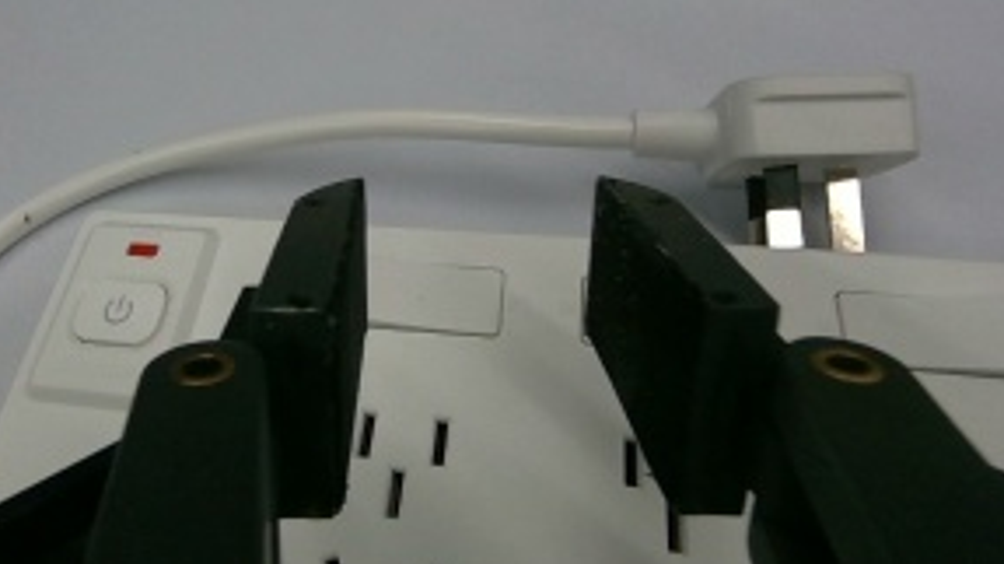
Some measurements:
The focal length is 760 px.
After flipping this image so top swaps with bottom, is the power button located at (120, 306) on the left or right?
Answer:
Left.
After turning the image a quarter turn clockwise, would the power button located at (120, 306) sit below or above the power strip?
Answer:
Above.
